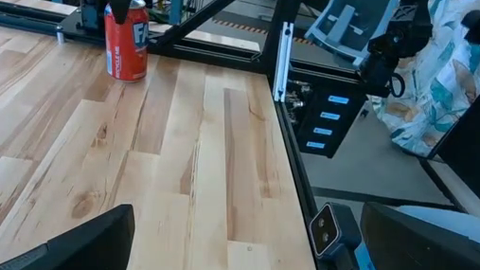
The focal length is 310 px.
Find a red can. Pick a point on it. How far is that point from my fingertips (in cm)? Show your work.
Where the fingertips would meet: pixel (248, 220), depth: about 11.0 cm
Red can: pixel (128, 34), depth: about 46.9 cm
Forward = object depth - fingertip depth = 46.9 - 11.0 = 35.9 cm
Right of the fingertips: about -15.1 cm
Down from the fingertips: about -22.2 cm
Distance = sqrt(forward^2 + right^2 + down^2) = sqrt(35.9^2 + (-15.1)^2 + (-22.2)^2) = 44.8 cm
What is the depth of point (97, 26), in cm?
59.8
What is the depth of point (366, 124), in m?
2.507
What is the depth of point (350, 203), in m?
1.753
